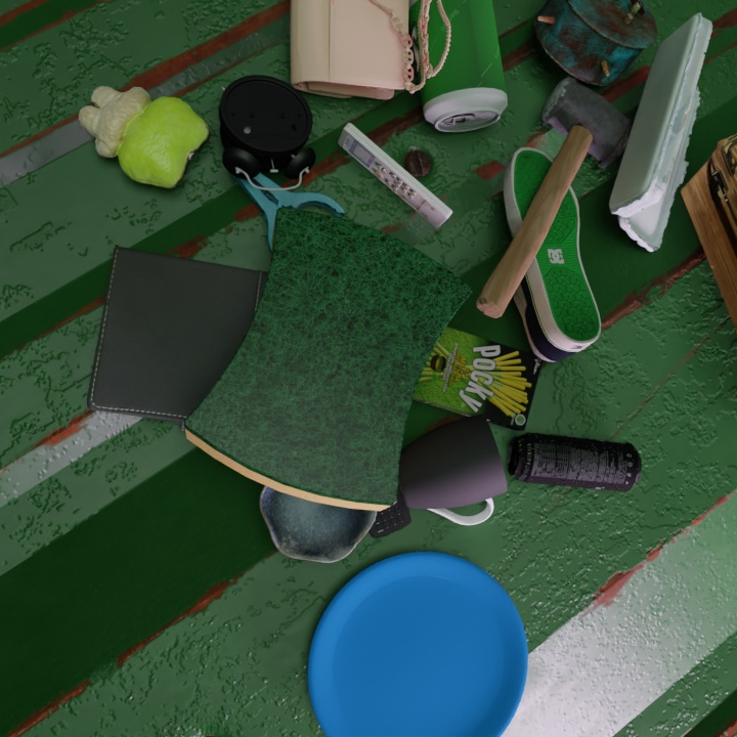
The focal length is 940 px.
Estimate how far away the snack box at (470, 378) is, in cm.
97.9
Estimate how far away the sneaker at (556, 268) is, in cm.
99.0
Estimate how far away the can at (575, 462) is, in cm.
98.8
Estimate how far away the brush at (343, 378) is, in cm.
87.5
